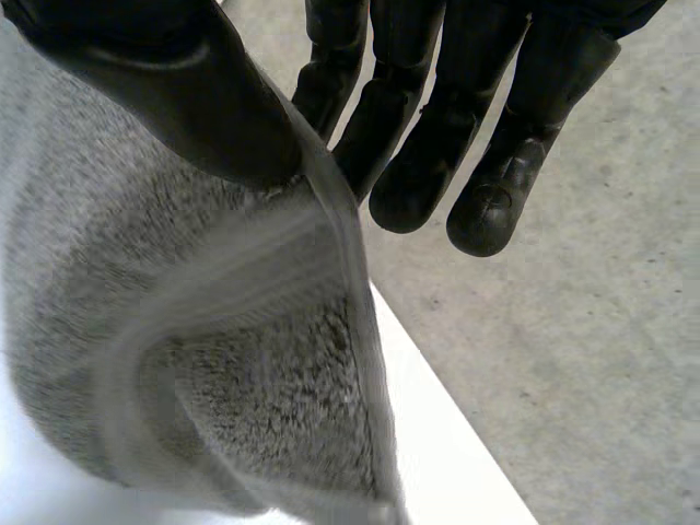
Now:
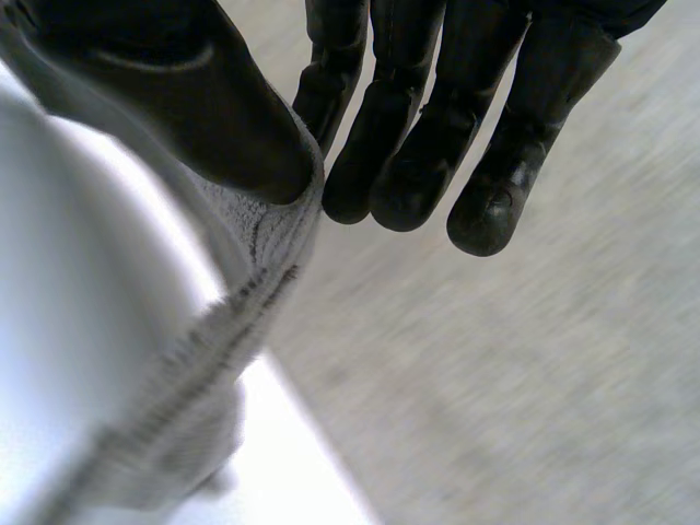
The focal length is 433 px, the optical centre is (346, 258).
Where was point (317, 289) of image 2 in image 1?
[418, 233]
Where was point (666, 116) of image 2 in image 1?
out of view
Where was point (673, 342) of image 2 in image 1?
out of view
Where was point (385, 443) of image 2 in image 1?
[473, 355]
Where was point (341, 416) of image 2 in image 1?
[438, 333]
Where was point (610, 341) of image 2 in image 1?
[671, 280]
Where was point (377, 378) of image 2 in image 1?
[468, 306]
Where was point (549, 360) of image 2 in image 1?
[615, 294]
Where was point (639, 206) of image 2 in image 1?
out of view
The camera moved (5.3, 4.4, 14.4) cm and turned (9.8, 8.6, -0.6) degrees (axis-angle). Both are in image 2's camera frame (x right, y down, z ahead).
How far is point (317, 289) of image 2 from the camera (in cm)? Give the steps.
Match in image 1: (418, 233)
Lens distortion: small
Corrected for the turn = (418, 233) rotated by (-9.8, -8.6, 0.6) degrees = (352, 308)
Shift in x = 352 − 317 = 35 px
Pixels from centre = 352 − 346 = 6 px
Depth = (focal length × move right − pixels from centre × move ahead) ÷ shift = (433 × 5.3 − 6 × 14.4) ÷ 35 = (2294.9 − 86.4) ÷ 35 = 2208.5 ÷ 35 = 63.1 cm
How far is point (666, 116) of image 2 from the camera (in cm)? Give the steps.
Match in image 1: out of view, so can't triangulate
Depth ≈ 48.6 cm
